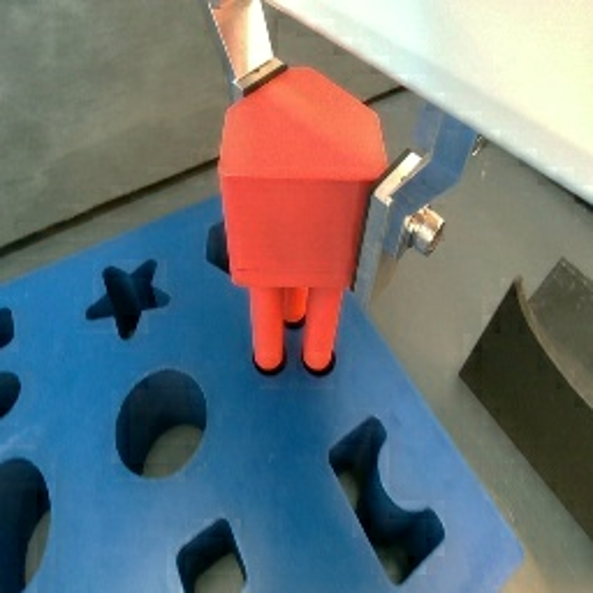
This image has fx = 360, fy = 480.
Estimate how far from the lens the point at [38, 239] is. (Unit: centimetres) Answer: ~29.3 cm.
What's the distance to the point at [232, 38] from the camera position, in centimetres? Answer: ~13.1 cm.
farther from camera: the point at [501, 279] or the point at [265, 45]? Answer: The point at [501, 279].
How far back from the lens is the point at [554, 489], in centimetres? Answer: ~21.7 cm.
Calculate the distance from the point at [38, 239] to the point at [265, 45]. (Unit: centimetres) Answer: ~25.1 cm.
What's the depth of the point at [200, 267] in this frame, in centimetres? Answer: ~22.3 cm.
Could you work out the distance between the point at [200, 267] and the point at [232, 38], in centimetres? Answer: ~11.3 cm.
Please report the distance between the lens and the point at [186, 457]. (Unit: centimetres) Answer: ~21.3 cm.
